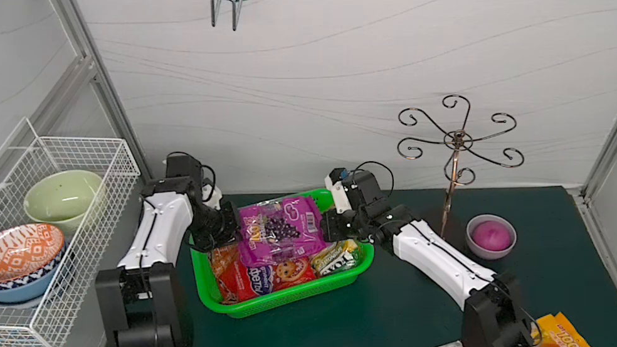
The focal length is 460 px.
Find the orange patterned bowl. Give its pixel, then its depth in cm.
(10, 251), 64.8 cm
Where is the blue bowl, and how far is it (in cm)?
(22, 292), 57.7 cm
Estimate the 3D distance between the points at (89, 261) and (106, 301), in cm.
14.8
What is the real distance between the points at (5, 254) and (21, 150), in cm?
20.2
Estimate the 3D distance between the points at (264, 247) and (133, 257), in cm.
39.2
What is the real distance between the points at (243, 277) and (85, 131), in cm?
45.1
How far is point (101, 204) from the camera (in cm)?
70.3
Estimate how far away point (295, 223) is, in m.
1.001
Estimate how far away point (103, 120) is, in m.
1.037
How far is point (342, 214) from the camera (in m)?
0.931
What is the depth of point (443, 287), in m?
0.732
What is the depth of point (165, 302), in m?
0.575
